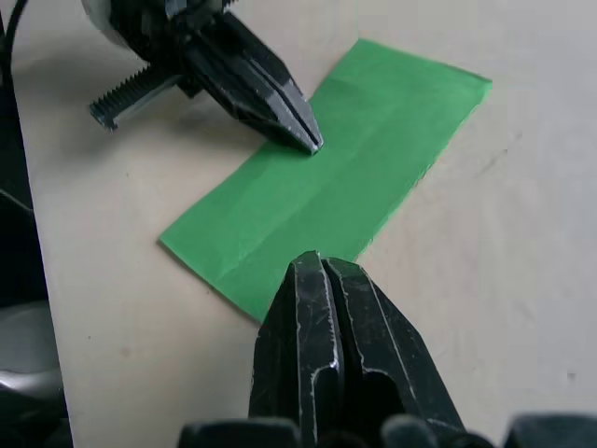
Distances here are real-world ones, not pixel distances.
Prompt: Judging from the image, how far is the spot at pixel (179, 329) from the spot at pixel (277, 332)?
Response: That's roughly 8.6 cm.

Prompt: Compared with the spot at pixel (182, 236), is the spot at pixel (182, 152) farther from the camera? Write 1 for yes and 0 for no.
Response: 1

Prompt: Depth to the spot at pixel (179, 329), please.
Response: Estimated at 13.8 cm.

Prompt: In this picture, how far from the camera is the spot at pixel (94, 196)?
Response: The camera is 18.3 cm from the spot at pixel (94, 196).

Prompt: Find which of the spot at pixel (277, 332) and the spot at pixel (189, 175) lies farther from the camera.
Response: The spot at pixel (189, 175) lies farther out.

Prompt: Determine the distance from the spot at pixel (326, 117) to the spot at pixel (189, 175).
Response: Roughly 7.4 cm.

Prompt: How far does the camera sit from the spot at pixel (326, 117)?
Response: I'd say 18.2 cm.

